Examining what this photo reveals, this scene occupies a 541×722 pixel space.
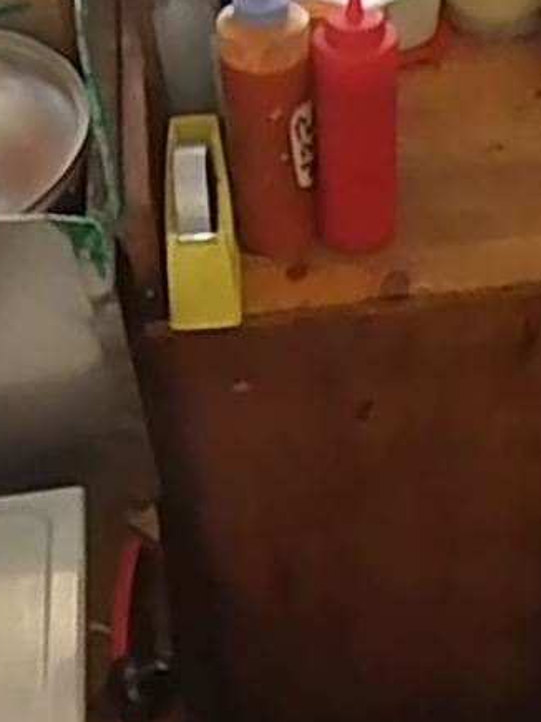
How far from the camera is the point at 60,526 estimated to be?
0.849m

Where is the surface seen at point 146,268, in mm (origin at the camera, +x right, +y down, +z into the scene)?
(-95, -71, 915)

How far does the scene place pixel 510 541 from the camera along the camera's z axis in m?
1.171

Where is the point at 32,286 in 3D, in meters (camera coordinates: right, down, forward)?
(-0.161, -0.051, 0.806)

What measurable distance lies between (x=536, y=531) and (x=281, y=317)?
37.1 centimetres

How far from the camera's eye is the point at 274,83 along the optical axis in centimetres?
87.3

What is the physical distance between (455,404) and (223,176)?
28.8 centimetres

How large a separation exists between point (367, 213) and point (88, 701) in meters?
0.449

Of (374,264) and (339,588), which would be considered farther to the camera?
(339,588)

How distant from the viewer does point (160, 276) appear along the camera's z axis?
0.919 meters

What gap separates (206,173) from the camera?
0.926m

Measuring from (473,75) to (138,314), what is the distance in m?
0.428

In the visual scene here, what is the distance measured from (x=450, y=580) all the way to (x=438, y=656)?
10.4cm

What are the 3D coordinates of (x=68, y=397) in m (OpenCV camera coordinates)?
(-0.149, 0.026, 0.890)

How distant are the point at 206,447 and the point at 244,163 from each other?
26.4 cm

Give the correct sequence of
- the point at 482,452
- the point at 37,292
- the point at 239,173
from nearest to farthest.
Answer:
the point at 37,292, the point at 239,173, the point at 482,452

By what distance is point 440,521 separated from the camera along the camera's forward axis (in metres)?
1.149

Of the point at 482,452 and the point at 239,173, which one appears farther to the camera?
the point at 482,452

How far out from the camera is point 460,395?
1.048 meters

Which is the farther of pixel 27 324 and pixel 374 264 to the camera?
pixel 374 264

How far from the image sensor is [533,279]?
3.154ft

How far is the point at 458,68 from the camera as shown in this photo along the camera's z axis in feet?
3.775

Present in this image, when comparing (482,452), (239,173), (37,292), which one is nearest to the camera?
(37,292)
